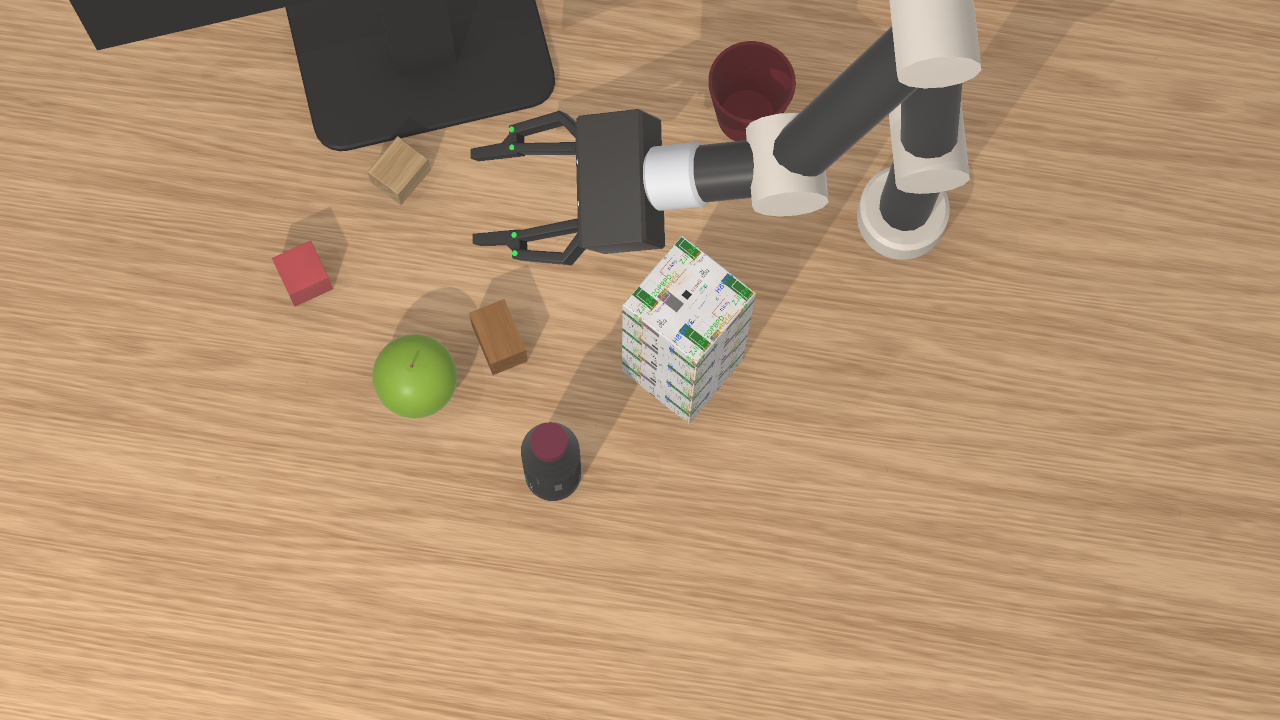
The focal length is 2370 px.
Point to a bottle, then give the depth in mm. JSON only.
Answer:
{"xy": [551, 461], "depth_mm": 1915}

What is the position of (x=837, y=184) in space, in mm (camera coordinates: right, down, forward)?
(175, -156, 2101)

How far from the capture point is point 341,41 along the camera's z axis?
212.0cm

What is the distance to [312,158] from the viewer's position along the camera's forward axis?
2.102 meters

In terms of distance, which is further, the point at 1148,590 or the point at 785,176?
the point at 1148,590

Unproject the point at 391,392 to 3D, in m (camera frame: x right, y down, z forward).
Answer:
(-0.209, 0.027, 1.990)

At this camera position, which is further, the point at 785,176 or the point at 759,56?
the point at 759,56

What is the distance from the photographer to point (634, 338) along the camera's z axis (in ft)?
6.298

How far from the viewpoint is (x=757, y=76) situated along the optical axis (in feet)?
6.870

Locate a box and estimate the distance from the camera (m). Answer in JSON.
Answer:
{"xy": [685, 329], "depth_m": 1.847}

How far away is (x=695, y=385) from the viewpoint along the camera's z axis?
1917 mm

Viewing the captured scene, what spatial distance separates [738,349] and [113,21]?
1.902 feet

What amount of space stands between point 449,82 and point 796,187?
428 millimetres

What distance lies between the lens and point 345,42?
83.45 inches

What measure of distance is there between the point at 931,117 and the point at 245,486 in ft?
2.213

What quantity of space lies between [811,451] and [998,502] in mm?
166

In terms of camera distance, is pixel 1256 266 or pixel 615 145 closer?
pixel 615 145

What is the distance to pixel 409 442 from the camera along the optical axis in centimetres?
203.7

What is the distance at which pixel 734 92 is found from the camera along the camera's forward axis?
2117mm
